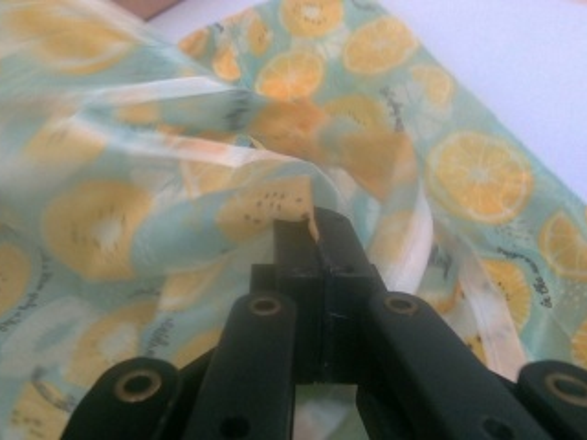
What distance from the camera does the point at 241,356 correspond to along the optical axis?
61 millimetres

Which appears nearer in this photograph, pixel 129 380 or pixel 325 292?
pixel 129 380

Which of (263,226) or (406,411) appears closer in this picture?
(406,411)

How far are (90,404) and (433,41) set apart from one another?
11.95 inches

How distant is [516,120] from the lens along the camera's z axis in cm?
24.0

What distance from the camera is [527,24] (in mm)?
283

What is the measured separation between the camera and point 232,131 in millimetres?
193

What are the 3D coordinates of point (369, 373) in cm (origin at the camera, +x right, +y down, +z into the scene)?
(1.4, 2.9, 7.6)

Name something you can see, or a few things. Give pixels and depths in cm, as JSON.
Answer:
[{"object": "bag", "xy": [94, 220], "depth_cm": 17.4}]

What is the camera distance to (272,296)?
79 millimetres

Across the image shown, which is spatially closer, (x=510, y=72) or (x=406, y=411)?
(x=406, y=411)

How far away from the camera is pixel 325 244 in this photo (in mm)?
101

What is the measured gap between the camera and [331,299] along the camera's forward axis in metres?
0.085

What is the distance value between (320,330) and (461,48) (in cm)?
26.3

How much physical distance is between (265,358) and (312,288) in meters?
0.027

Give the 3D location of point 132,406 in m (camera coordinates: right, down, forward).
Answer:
(-0.022, 0.026, 0.054)

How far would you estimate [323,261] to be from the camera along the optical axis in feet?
0.304

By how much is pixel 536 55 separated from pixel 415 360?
27.9 cm
